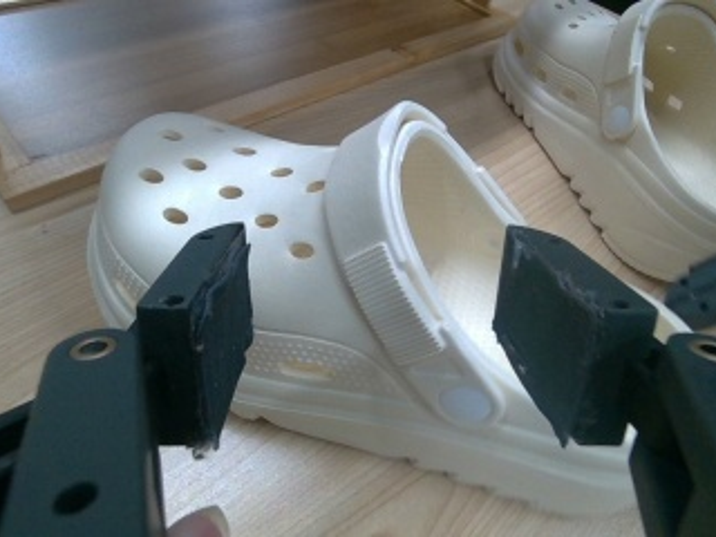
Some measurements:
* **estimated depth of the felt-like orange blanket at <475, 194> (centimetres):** Not visible
* **lens-to-cream clog at <318, 325> distance (centimetres):** 16.1
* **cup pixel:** No cup in this image
